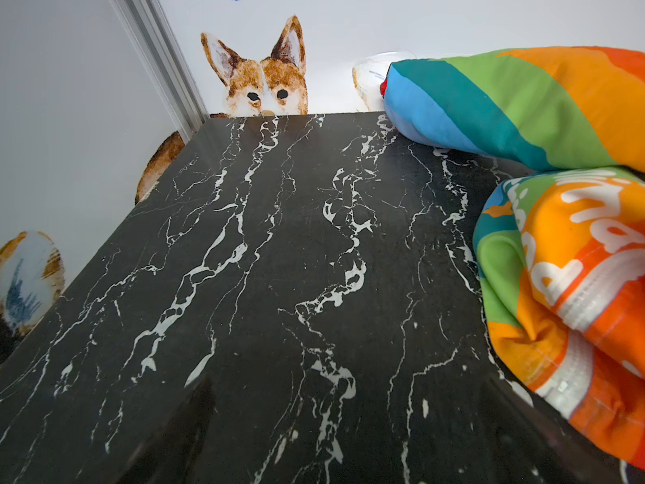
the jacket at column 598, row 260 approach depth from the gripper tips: 0.055 meters
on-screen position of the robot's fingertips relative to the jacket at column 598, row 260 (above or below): below
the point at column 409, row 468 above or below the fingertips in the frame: below
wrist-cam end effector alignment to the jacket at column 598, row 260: 0.126 meters to the right and 0.016 meters up
